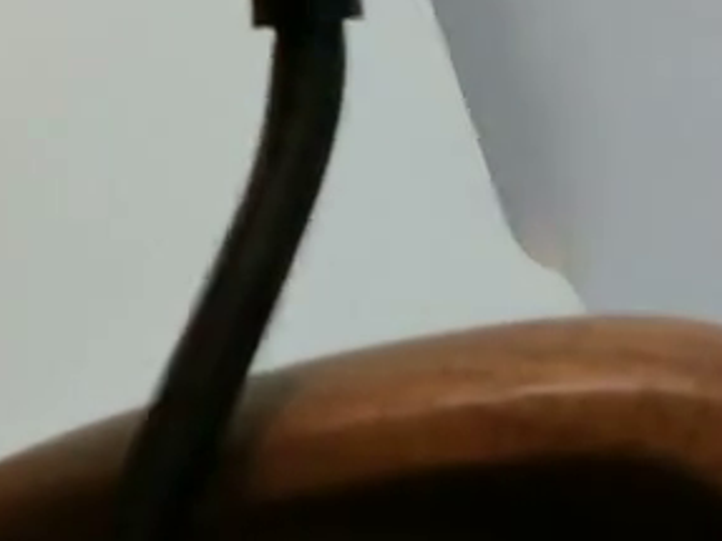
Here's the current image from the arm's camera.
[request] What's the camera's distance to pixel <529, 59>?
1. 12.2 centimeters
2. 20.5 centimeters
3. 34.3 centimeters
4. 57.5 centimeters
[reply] 4
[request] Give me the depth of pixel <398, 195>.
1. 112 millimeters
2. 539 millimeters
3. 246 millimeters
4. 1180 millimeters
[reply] 2
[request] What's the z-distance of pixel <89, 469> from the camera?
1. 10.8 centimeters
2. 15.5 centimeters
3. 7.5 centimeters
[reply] 1
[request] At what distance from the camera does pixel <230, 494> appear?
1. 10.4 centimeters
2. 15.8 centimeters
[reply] 1
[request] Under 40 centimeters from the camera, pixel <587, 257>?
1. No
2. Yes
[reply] 1
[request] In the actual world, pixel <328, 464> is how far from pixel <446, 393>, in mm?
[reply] 9 millimeters.
